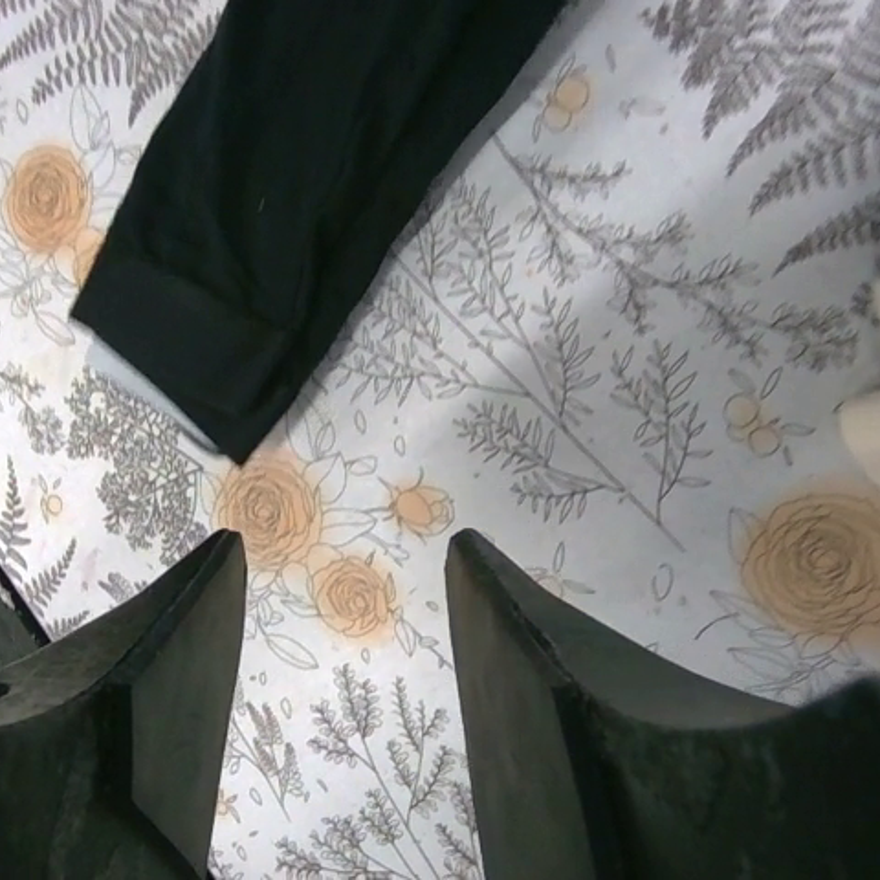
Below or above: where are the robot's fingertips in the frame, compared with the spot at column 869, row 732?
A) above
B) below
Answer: A
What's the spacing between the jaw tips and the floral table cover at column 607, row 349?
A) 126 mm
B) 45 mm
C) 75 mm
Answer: A
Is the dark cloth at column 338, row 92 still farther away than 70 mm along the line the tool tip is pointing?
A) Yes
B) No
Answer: A
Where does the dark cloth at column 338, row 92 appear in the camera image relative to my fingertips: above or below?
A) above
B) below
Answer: A
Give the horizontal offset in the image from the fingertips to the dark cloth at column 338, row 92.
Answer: 3 mm to the left
